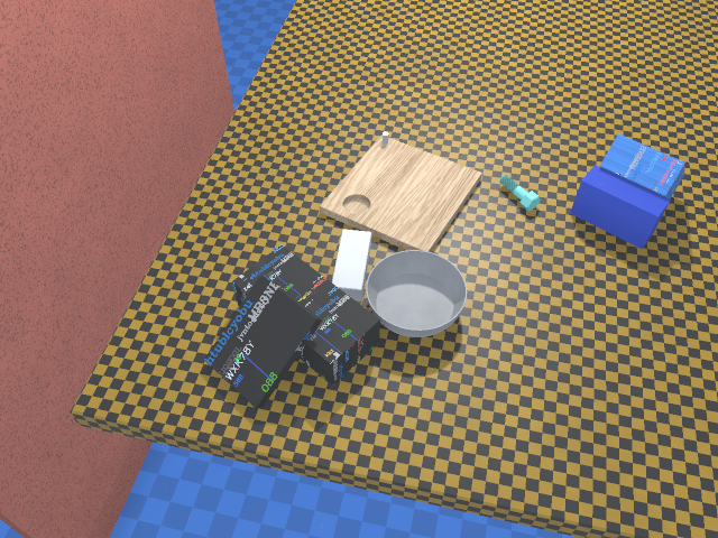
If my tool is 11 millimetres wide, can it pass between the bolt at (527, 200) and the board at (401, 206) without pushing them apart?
Yes.

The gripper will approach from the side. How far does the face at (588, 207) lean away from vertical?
Approx. 0 deg.

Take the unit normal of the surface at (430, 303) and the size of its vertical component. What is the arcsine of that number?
Approx. 90 deg.

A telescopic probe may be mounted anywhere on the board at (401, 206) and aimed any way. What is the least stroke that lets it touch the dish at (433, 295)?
Approx. 20 millimetres.

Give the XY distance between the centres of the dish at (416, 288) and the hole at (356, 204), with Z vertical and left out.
Approx. 149 millimetres.

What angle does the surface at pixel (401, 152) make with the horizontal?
Approx. 0 deg.

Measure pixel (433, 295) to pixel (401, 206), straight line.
Approx. 125 millimetres.

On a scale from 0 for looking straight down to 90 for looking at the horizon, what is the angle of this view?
Approx. 39 deg.

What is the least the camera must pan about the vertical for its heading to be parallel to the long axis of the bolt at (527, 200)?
Approx. 34 deg.

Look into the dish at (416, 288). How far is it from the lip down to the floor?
Approx. 26 millimetres.

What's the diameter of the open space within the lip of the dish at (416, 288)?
Approx. 97 millimetres.

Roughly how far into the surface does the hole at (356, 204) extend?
Approx. 7 millimetres.

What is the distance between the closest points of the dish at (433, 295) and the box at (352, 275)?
Approx. 6 millimetres.

